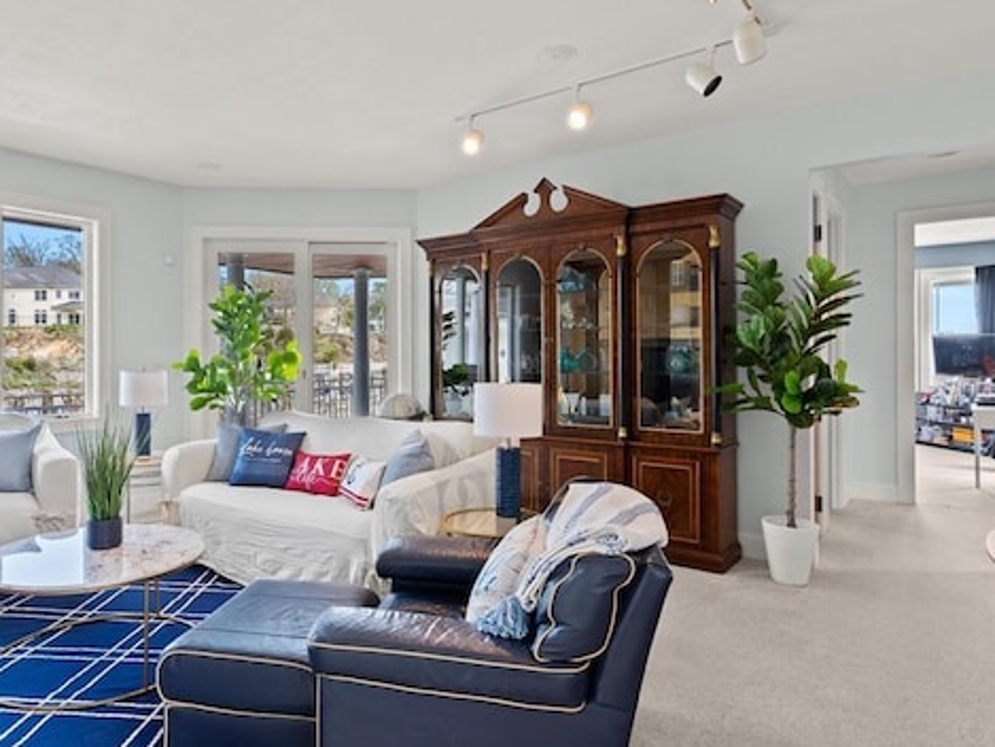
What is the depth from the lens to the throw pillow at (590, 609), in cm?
159.5
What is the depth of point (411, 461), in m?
3.61
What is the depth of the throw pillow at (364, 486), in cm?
375.0
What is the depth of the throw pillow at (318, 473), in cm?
397.1
